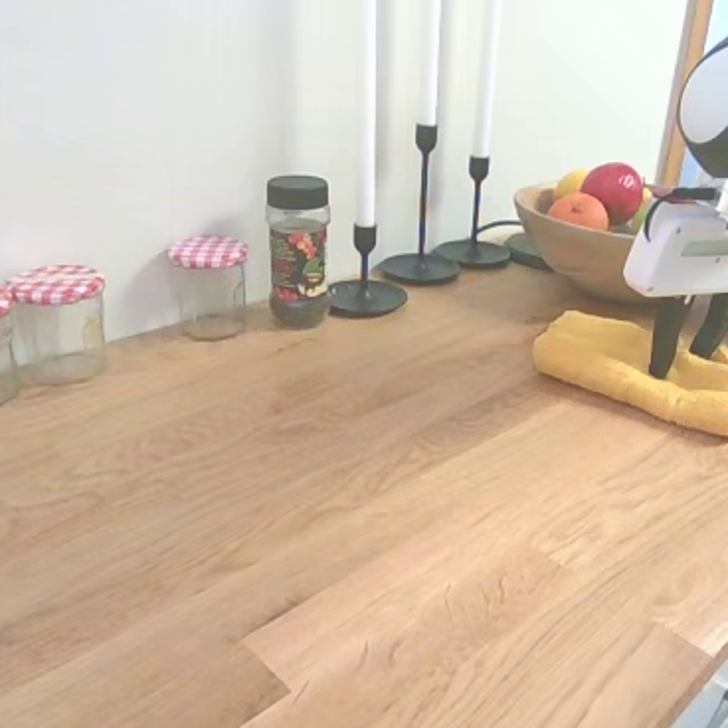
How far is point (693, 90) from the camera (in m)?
0.555
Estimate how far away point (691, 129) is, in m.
0.557
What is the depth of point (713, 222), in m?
0.671
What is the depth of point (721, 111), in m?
0.531
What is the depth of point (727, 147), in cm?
53.6
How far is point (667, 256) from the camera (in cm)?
66.4
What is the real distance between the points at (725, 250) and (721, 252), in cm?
0.6
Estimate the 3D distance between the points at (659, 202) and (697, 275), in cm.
8.6
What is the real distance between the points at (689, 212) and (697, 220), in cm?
1.0
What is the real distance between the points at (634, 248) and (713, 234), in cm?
7.0
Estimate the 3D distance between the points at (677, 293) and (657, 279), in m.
0.045
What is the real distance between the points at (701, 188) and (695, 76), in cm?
14.4
